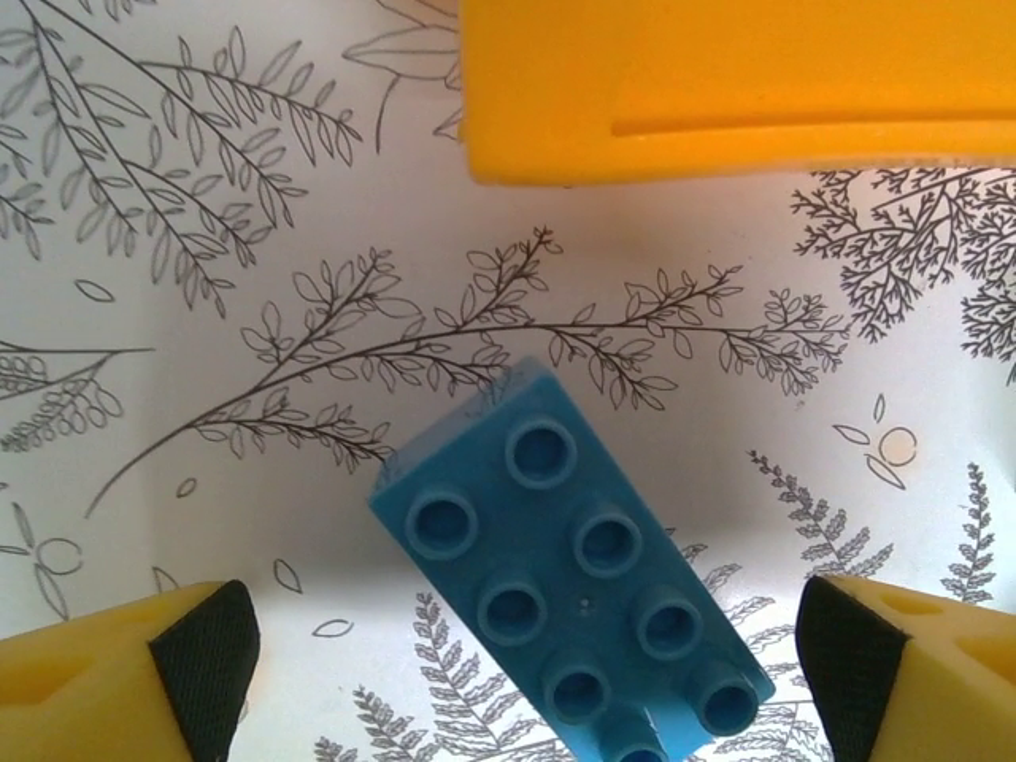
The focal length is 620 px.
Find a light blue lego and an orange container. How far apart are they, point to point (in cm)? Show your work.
Light blue lego: pixel (572, 573), depth ≈ 8.8 cm
Orange container: pixel (731, 81), depth ≈ 6.5 cm
Offset across the image ≈ 6.1 cm
Depth offset = 8.8 − 6.5 = 2.3 cm
Distance = √(offset across the image² + depth offset²) = √(6.1² + 2.3²) = 6.5 cm
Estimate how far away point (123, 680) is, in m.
0.065
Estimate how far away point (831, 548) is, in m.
0.114
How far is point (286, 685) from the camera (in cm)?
10.8
